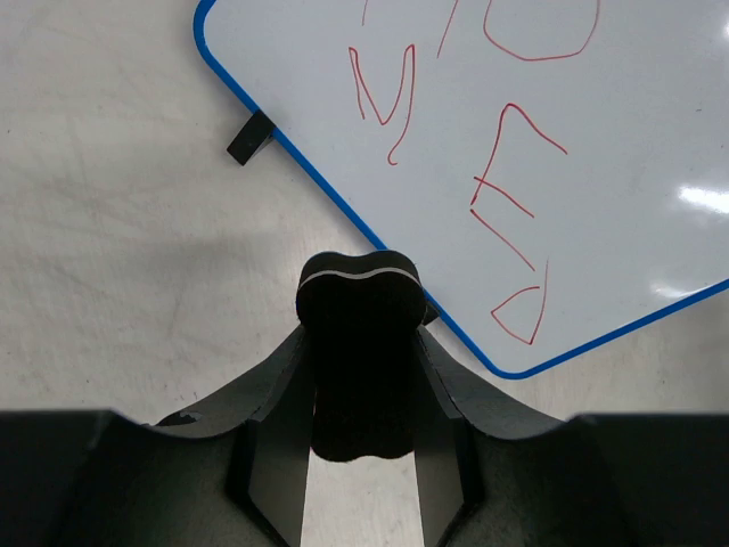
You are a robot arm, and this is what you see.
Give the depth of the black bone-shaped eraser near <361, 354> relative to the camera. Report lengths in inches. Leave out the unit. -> 5.5
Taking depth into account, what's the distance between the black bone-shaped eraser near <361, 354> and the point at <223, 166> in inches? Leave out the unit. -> 7.0
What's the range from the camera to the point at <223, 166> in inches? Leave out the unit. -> 10.6
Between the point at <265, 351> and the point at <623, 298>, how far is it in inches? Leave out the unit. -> 8.7
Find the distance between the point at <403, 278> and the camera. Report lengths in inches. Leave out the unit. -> 5.2
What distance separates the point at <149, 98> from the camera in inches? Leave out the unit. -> 10.0
